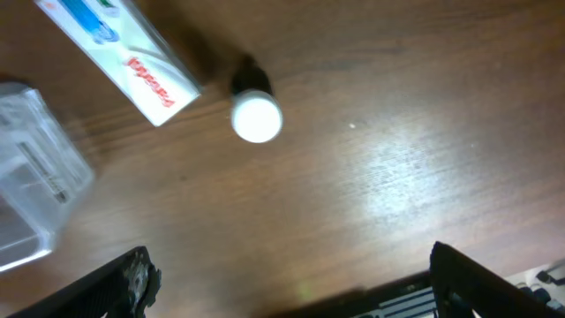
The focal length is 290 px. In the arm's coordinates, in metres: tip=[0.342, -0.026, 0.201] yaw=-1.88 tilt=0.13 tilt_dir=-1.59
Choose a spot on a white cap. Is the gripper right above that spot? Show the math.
White cap: at (256, 113)
Spot straight below the gripper: (255, 113)
Offset right in the image ≈ -0.003 m
Offset up in the image ≈ 0.028 m
Image right, in the arm's axes = (cos(yaw), sin(yaw)) = (cos(-1.88), sin(-1.88)) = (-0.304, -0.953)
Image up, in the arm's axes = (-sin(yaw), cos(yaw)) = (0.953, -0.304)
Move = offset right * image right + offset up * image up = -0.003 * (-0.304, -0.953) + 0.028 * (0.953, -0.304) = (0.028, -0.006) m
Target = tip + move = (0.342, -0.026) + (0.028, -0.006) = (0.370, -0.032) m
Length of the move = sqrt(0.028^2 + (-0.006)^2) = 0.029 m
Lined up (within 0.02 m)? 0.029 >= 0.02, so no
